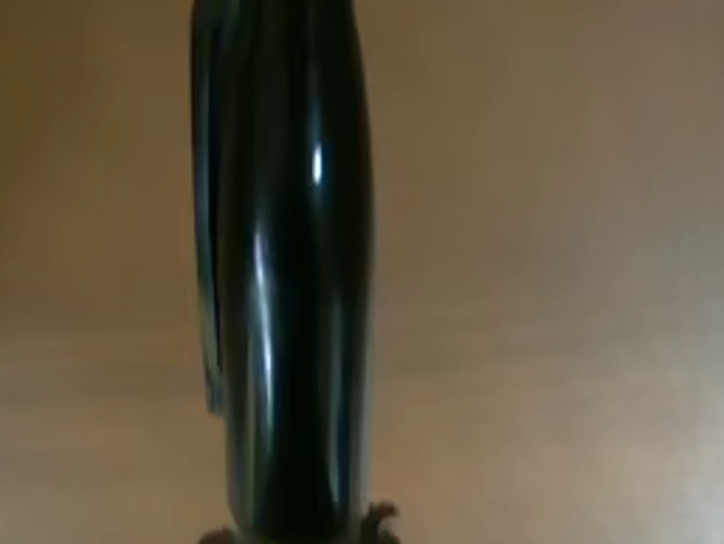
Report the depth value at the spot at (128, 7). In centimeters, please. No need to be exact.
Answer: 23 cm
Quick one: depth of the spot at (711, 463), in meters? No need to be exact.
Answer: 0.25 m
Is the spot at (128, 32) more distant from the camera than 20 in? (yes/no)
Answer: No
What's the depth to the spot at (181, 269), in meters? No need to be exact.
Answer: 0.24 m
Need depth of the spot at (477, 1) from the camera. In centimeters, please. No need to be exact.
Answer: 22 cm
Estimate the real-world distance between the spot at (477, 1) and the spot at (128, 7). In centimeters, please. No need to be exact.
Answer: 9 cm
